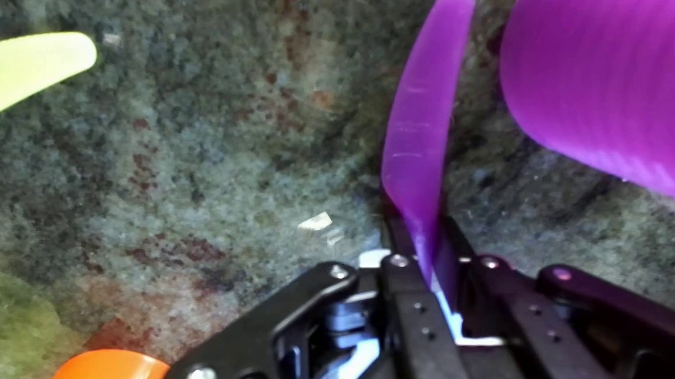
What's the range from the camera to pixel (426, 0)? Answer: 142 mm or so.
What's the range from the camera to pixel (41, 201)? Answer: 174 mm or so.
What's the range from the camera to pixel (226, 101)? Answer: 156 mm or so.
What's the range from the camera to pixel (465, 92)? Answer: 153 mm or so.
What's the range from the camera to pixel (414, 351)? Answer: 81 mm or so.
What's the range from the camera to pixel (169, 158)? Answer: 165 mm or so.
